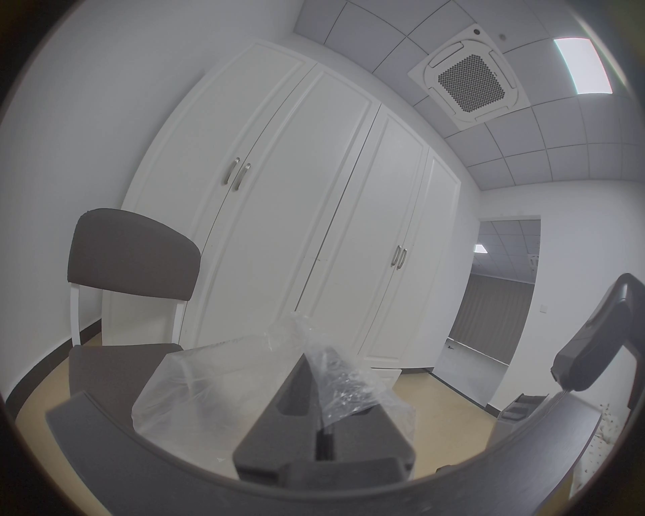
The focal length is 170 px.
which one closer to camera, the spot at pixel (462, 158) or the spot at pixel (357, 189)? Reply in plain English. Weighing the spot at pixel (462, 158) against the spot at pixel (357, 189) for camera distance, the nearer is the spot at pixel (357, 189).
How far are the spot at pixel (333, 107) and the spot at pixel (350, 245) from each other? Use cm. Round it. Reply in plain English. The distance of the spot at pixel (333, 107) from the spot at pixel (350, 245) is about 64 centimeters.
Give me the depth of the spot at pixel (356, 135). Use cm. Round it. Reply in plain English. Looking through the camera, the spot at pixel (356, 135) is about 68 centimeters away.
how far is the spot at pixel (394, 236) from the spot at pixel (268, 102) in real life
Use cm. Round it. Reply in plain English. The distance from the spot at pixel (268, 102) to the spot at pixel (394, 236) is 82 centimeters.
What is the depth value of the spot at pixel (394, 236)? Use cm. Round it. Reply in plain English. The spot at pixel (394, 236) lies at roughly 80 centimeters from the camera.
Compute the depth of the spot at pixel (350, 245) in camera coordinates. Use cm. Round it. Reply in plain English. The spot at pixel (350, 245) lies at roughly 73 centimeters from the camera.
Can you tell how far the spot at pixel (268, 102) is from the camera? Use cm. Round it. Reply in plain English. The distance between the lens and the spot at pixel (268, 102) is 54 centimeters.
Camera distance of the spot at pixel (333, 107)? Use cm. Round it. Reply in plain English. The spot at pixel (333, 107) appears at a camera distance of 63 centimeters.
